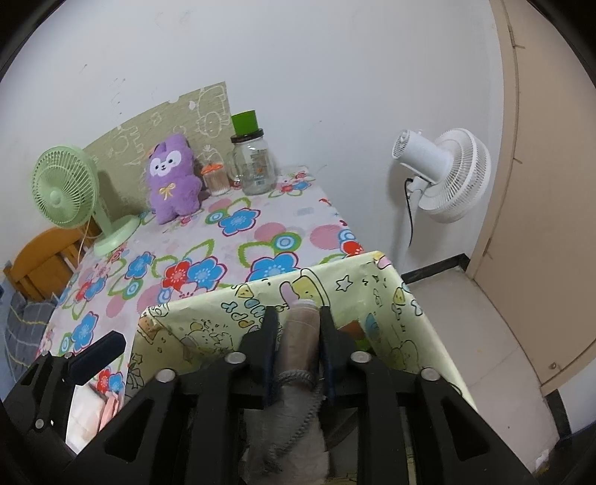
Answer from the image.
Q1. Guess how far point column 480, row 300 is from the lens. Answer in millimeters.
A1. 949

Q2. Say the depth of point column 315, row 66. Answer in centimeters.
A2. 44.5

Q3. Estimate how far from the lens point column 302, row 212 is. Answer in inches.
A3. 16.3

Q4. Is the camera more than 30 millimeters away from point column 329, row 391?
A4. yep

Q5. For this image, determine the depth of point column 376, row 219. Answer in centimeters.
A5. 79.1

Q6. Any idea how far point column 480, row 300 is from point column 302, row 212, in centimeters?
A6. 118.3

